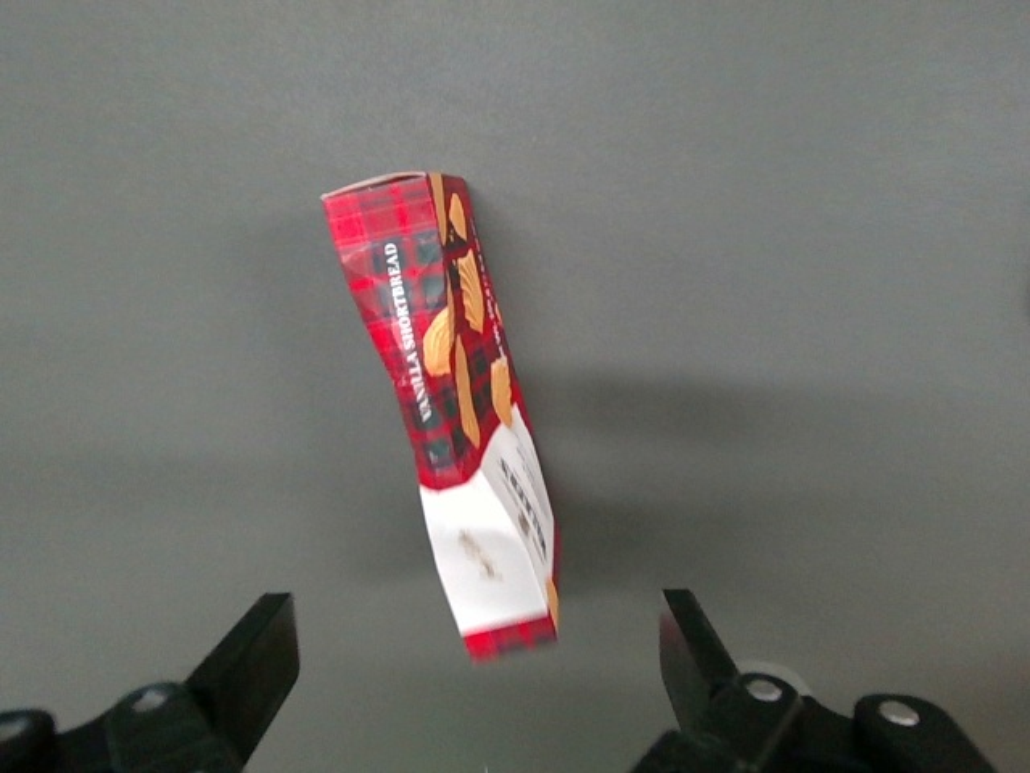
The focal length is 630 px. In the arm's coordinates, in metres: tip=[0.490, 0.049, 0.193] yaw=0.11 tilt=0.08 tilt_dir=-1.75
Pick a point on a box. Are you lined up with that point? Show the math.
Box: at (459, 411)
Spot straight below the gripper: (498, 433)
Offset right in the picture ~ -0.015 m
Offset up in the picture ~ 0.021 m
Picture right, in the arm's axes = (cos(yaw), sin(yaw)) = (cos(0.11), sin(0.11)) = (0.994, 0.110)
Picture up, in the arm's axes = (-sin(yaw), cos(yaw)) = (-0.110, 0.994)
Move = offset right * picture right + offset up * picture up = -0.015 * (0.994, 0.110) + 0.021 * (-0.110, 0.994) = (-0.017, 0.019) m
Goal = tip + move = (0.490, 0.049) + (-0.017, 0.019) = (0.473, 0.068) m
Length of the move = sqrt((-0.017)**2 + 0.019**2) = 0.025 m
Lined up (within 0.02 m)? 0.025 >= 0.02, so no
